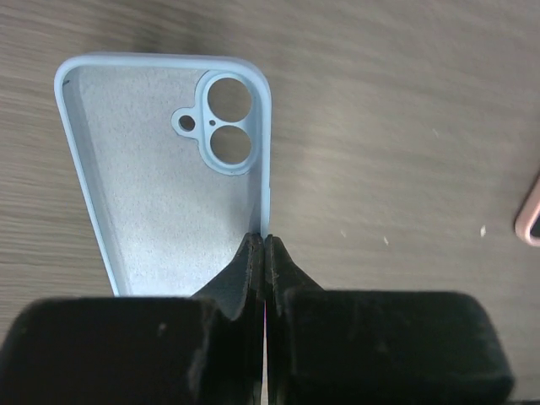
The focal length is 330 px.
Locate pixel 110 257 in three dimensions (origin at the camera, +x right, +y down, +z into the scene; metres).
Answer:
(-0.087, 0.029, 0.179)

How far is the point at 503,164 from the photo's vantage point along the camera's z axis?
0.225m

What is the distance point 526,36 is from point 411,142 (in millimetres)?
87

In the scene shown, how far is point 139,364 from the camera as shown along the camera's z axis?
3.0 cm

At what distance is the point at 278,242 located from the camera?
13.1 cm

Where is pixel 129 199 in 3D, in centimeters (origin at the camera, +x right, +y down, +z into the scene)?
(-7.1, -0.2, 16.6)

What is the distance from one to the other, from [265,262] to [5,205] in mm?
152

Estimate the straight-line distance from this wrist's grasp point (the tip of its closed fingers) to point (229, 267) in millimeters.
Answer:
48

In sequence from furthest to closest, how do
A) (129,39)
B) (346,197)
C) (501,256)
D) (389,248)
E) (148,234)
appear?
(501,256) > (389,248) > (346,197) > (148,234) > (129,39)

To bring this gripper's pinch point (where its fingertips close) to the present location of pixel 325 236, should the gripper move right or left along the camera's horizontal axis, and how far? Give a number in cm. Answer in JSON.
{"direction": "right", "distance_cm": 3.9}

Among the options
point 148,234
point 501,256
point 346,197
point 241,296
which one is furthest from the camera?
point 501,256

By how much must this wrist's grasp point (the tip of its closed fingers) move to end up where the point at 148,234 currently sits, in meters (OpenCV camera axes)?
(-0.062, -0.002, 0.027)

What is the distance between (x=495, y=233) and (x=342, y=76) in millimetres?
175

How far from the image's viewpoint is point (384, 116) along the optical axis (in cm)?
19.4

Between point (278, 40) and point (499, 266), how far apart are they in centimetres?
24.6

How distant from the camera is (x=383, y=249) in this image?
0.234 m

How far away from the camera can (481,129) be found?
0.211m

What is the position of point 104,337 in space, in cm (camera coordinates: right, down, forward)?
(-1.6, 1.3, 3.1)

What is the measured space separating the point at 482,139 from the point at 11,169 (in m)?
0.274

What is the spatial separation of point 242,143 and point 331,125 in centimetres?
5.2

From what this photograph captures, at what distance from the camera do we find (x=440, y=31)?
180 millimetres

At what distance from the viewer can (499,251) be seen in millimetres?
259

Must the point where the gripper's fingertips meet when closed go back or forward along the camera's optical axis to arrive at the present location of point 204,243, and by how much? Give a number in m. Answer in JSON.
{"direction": "forward", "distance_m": 0.033}

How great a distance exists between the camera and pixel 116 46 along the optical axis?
153mm

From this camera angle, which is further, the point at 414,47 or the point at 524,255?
the point at 524,255

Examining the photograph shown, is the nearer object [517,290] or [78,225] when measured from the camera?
[78,225]

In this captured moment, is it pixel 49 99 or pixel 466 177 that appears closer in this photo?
pixel 49 99
